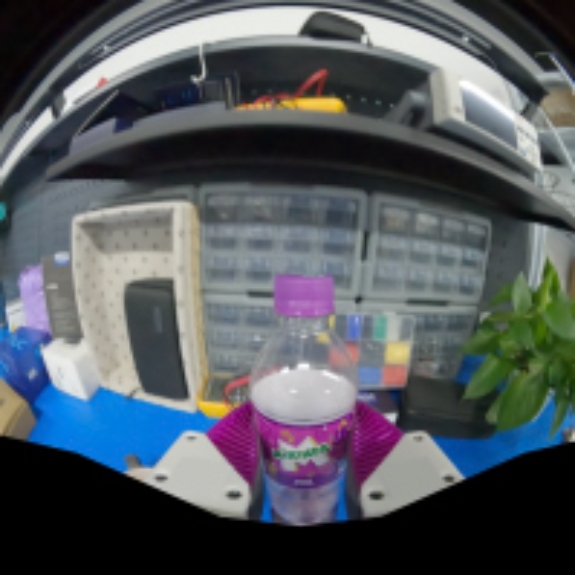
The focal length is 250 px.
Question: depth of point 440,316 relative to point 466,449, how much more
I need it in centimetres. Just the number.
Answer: 15.8

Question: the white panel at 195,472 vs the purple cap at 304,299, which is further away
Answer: purple cap

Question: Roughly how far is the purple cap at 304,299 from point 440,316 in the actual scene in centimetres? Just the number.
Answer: 43.9

